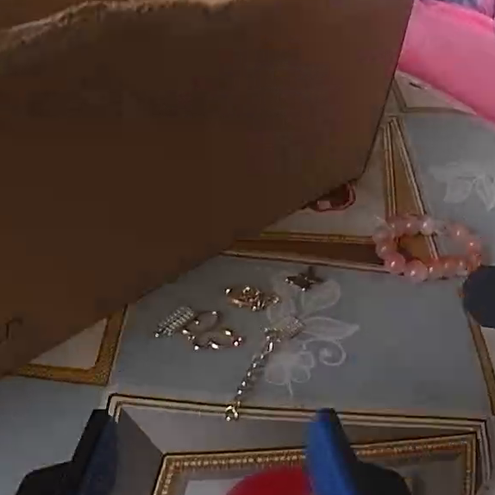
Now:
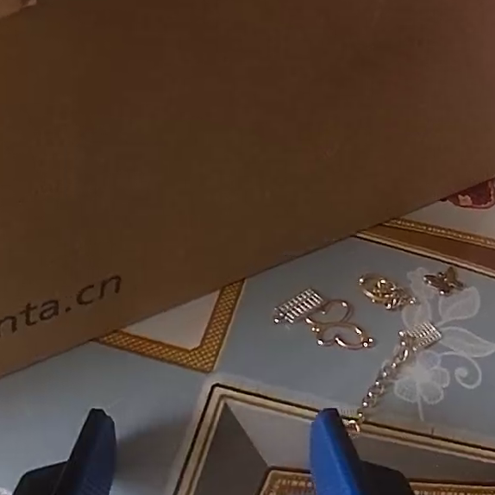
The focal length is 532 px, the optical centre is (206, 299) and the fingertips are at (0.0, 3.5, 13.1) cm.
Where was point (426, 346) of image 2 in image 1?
[291, 337]
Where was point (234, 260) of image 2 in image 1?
[113, 290]
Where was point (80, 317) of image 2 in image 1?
out of view
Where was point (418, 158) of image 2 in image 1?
[273, 178]
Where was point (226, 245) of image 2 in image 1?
[107, 279]
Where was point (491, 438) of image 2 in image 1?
[360, 404]
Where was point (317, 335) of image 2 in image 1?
[193, 341]
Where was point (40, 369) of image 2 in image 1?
out of view
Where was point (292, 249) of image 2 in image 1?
[167, 273]
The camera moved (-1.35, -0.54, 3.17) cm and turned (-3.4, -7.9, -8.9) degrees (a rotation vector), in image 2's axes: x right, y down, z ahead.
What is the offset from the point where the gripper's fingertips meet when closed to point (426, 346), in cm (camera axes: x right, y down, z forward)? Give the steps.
In image 1: (291, 337)
Lens distortion: too large to triangulate
Estimated depth ≈ 15.7 cm
Right of the camera ≈ 7.0 cm
Down from the camera ≈ 1.5 cm
Offset = (right, down, depth) - fingertips = (7.0, 1.5, 15.7) - (0.0, 3.5, 13.1) = (7.0, -2.0, 2.6) cm
Between the fingers? no
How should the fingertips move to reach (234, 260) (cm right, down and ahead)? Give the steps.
In image 1: (113, 290)
Lens distortion: small
Without the rotation = (113, 290) rotated by (3.4, 7.9, 8.9) degrees = (192, 250)
Parallax in x = 192 - 234 = -42 px
Pixels from centre = 192 - 206 = -14 px
Depth = (focal length · move right - pixels from centre · move ahead) / parallax = (532 · (-1.35) - (-14) · 3.17) / (-42) = (-718.2 - (-44.38)) / (-42) = -673.82 / (-42) = 16.0 cm
Right of the camera = (x - centre x) · depth / focal length = (234 - 206) · 16.0 / 532 = 0.8 cm
Down from the camera = (y - centre y) · depth / focal length = (260 - 299) · 16.0 / 532 = -1.2 cm
Offset = (right, down, depth) - fingertips = (0.8, -1.2, 16.0) - (0.0, 3.5, 13.1) = (0.8, -4.7, 2.9) cm
Between the fingers? no
